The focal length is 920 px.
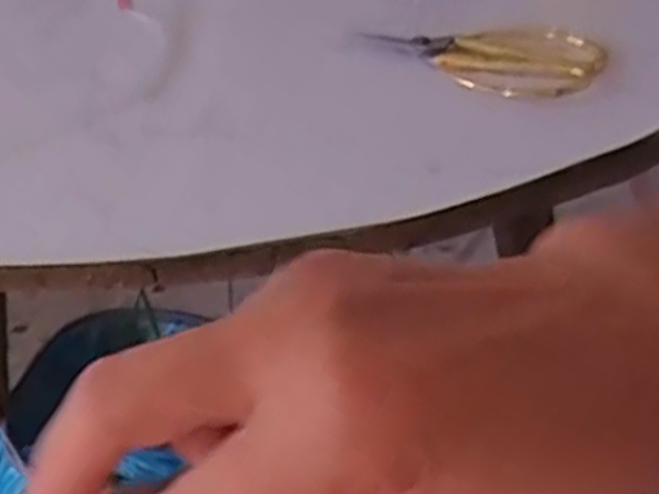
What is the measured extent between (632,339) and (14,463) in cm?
73.1

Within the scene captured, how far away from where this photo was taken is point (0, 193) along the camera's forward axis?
52.3cm

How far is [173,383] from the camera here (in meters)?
0.184

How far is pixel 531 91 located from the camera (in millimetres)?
557

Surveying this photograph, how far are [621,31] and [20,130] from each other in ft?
1.444

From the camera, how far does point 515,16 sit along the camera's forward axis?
2.293 feet

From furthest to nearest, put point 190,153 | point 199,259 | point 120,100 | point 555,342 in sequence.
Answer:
point 120,100
point 190,153
point 199,259
point 555,342

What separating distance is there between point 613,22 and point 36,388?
1.979 feet

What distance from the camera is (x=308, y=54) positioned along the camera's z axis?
1.994 feet

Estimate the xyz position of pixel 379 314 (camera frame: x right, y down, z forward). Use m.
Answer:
(0.010, 0.014, 0.185)

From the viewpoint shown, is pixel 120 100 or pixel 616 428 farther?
pixel 120 100

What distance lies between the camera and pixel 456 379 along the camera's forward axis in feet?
0.578

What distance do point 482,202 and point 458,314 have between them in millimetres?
298

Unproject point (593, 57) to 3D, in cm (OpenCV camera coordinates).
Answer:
(16.2, -11.7, 58.5)

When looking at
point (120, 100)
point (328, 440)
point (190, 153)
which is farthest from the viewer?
point (120, 100)

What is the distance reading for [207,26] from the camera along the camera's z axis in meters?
0.675

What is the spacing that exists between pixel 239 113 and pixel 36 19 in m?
0.237

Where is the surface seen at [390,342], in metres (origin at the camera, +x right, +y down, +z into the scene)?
(0.011, 0.018, 0.179)

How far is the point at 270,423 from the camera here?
0.567 ft

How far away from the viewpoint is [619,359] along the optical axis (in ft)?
0.638

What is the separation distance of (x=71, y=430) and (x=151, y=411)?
0.018 m

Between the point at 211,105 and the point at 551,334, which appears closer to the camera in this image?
the point at 551,334

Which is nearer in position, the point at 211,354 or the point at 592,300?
the point at 211,354
